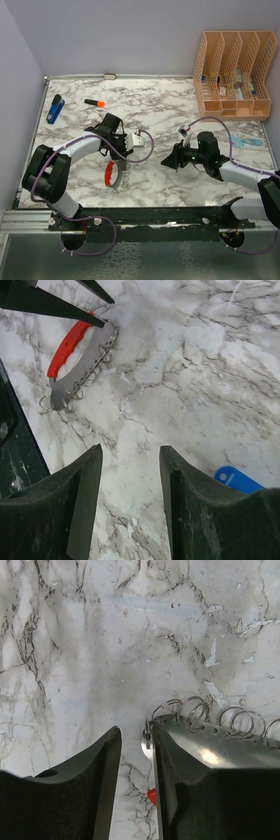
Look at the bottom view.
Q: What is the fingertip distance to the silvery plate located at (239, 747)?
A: Around 80 mm, I'd say.
